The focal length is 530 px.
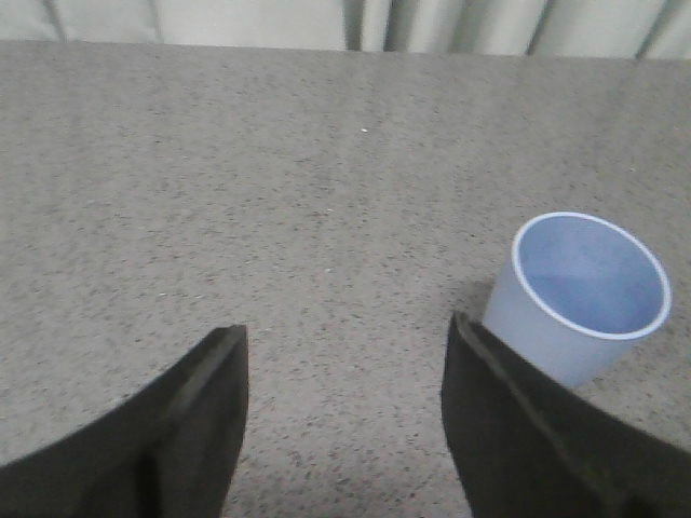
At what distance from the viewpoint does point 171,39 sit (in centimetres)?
55.9

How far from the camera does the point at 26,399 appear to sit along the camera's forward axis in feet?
0.99

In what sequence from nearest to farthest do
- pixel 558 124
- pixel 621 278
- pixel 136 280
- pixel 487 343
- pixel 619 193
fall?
1. pixel 487 343
2. pixel 621 278
3. pixel 136 280
4. pixel 619 193
5. pixel 558 124

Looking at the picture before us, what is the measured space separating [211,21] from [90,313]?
0.34m

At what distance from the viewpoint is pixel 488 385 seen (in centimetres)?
9.3

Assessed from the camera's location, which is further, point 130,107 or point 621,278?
point 130,107

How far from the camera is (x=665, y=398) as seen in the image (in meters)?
0.34

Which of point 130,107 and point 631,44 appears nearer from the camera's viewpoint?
point 130,107

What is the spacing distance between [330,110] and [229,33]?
15.0cm

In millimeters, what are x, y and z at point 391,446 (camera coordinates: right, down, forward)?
(26, 121, 304)

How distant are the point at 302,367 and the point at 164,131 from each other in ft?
0.84

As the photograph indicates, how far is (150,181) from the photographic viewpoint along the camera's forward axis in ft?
1.39

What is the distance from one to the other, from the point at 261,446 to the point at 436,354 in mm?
123

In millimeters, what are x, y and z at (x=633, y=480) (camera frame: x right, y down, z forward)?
(33, 29, 62)

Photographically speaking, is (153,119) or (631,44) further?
(631,44)

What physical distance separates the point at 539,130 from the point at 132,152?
0.38 m

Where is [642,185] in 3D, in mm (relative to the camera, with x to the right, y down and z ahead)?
(267, -45, 481)

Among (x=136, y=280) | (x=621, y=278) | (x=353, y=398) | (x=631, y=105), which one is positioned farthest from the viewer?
(x=631, y=105)

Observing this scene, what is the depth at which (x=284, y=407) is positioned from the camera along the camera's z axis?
0.31 metres

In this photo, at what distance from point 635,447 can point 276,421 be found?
26.2 cm

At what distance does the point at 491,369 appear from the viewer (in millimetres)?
92

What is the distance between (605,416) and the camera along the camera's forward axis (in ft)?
0.26

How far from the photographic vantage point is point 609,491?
0.200ft
